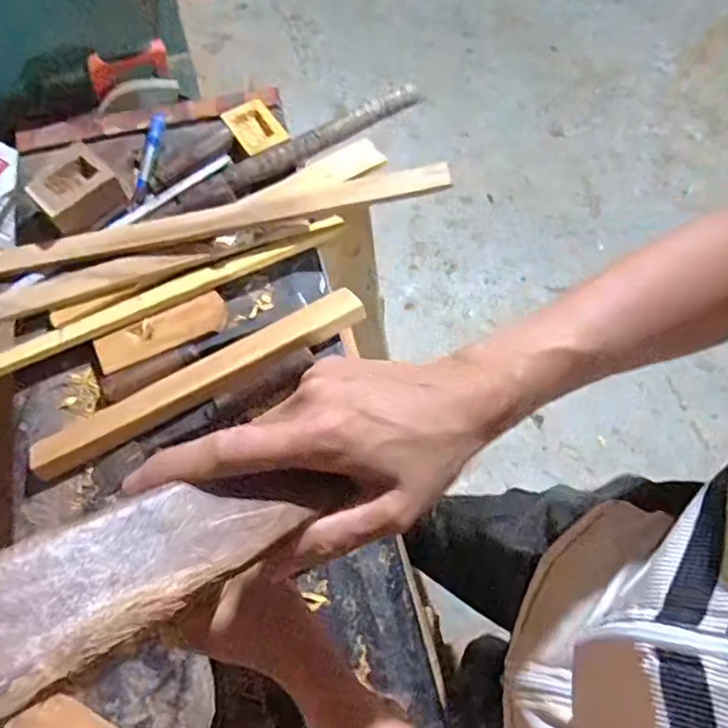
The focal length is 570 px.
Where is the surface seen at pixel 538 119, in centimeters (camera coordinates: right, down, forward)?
(53.7, -75.3, 173.9)

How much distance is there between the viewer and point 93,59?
121.5 centimetres

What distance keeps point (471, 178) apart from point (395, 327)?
52.1 centimetres

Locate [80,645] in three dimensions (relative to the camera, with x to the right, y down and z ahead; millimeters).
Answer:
(-89, 88, 177)

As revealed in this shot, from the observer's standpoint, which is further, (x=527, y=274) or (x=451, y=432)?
(x=527, y=274)

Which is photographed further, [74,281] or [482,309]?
[482,309]

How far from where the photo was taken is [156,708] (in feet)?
1.782

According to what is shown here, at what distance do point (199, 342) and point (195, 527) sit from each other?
487 millimetres

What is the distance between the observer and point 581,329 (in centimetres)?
29.9

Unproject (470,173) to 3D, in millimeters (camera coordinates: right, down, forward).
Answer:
(308, -553, 1643)

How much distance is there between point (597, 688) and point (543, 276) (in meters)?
1.332

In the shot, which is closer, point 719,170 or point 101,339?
point 101,339

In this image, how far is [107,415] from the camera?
0.641 meters

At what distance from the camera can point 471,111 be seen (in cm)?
174.9

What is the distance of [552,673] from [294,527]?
215 mm

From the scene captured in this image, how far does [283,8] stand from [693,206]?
1461 mm

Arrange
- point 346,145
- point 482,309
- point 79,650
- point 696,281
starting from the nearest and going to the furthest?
point 79,650, point 696,281, point 346,145, point 482,309

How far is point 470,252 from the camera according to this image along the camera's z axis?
59.06 inches

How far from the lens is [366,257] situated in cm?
98.8

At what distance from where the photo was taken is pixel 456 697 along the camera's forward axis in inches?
40.06

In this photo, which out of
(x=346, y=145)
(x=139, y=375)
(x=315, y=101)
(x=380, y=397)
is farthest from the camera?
(x=315, y=101)

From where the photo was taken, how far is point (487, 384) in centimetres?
27.8

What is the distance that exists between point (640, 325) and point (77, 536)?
282 millimetres
